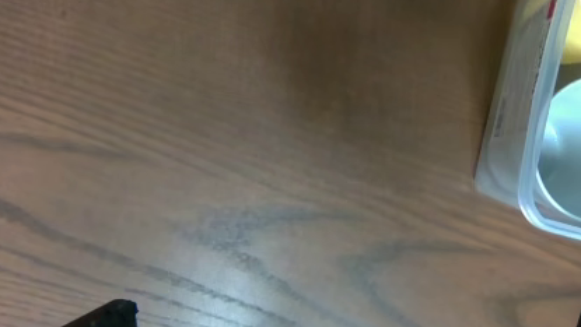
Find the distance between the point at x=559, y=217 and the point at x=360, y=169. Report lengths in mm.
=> 130
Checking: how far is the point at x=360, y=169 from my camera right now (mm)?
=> 306
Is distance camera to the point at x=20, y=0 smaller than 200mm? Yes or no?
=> No
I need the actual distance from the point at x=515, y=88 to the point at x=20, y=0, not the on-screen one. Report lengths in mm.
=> 311
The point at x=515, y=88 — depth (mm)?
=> 247
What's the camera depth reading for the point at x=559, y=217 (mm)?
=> 212
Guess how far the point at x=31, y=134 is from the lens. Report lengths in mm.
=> 313
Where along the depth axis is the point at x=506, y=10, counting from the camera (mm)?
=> 300
